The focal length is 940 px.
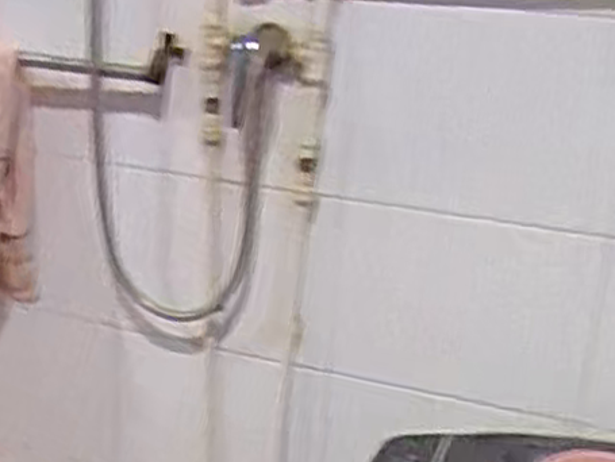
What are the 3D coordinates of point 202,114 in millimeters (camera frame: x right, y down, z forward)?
(-126, -139, 1117)

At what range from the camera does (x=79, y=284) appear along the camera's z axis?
1.276m

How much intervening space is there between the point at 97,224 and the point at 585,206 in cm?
72.3

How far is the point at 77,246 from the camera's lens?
1248mm

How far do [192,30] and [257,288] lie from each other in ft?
1.166

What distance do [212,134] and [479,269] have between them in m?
0.359

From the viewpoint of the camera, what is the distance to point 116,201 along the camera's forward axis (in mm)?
1208

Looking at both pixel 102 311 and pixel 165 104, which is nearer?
pixel 165 104

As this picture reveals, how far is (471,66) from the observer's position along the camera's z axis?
1.123 metres

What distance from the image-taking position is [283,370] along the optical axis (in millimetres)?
1265

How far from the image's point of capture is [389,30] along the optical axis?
105.4cm

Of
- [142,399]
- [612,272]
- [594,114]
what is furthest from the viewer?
[142,399]

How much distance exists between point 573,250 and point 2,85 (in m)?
0.713

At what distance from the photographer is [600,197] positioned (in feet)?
4.642

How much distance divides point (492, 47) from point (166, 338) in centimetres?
57.5

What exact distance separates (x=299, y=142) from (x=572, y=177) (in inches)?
18.30

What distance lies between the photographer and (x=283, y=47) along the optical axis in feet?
3.348

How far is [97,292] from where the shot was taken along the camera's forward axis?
4.191ft

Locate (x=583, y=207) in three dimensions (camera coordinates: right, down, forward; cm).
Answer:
(41.2, -3.5, 143.4)

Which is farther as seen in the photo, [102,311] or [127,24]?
[102,311]

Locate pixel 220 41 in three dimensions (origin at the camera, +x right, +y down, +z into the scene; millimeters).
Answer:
(-96, -210, 1042)

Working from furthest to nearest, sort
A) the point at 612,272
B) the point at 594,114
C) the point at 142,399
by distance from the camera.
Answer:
the point at 142,399
the point at 594,114
the point at 612,272

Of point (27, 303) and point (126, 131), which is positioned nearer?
point (126, 131)
